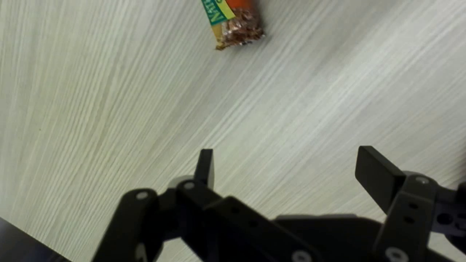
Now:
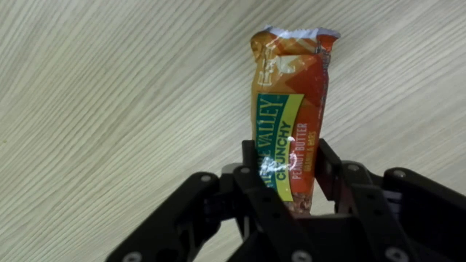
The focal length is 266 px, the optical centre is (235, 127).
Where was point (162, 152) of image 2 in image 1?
[142, 118]
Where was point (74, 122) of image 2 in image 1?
[77, 104]
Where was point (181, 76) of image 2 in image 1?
[135, 49]
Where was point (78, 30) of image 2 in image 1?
[58, 30]
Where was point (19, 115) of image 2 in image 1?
[43, 107]
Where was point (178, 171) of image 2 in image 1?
[158, 133]
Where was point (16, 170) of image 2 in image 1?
[53, 151]
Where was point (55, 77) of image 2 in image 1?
[55, 71]
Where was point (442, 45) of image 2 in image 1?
out of view
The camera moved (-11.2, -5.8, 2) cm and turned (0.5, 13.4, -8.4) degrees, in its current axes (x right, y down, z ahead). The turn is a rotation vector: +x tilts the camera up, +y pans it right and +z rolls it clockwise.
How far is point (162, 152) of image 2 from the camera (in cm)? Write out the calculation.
In image 1: (142, 118)
Lens distortion: small
Without the rotation = (142, 118) rotated by (-0.5, -13.4, 8.4) degrees = (67, 99)
Parallax in x = 67 − 162 = -95 px
Pixels from centre = 67 − 235 = -168 px
Depth = (focal length × move right − pixels from centre × move ahead) ÷ parallax = (266 × (-11.2) − (-168) × 2) ÷ (-95) = (-2979.2 − (-336)) ÷ (-95) = -2643.2 ÷ (-95) = 27.8 cm
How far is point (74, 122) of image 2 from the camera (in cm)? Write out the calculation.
In image 1: (77, 104)
Lens distortion: small
Without the rotation = (77, 104) rotated by (-0.5, -13.4, 8.4) degrees = (-16, 70)
Parallax in x = -16 − 74 = -90 px
Pixels from centre = -16 − 235 = -251 px
Depth = (focal length × move right − pixels from centre × move ahead) ÷ parallax = (266 × (-11.2) − (-251) × 2) ÷ (-90) = (-2979.2 − (-502)) ÷ (-90) = -2477.2 ÷ (-90) = 27.5 cm
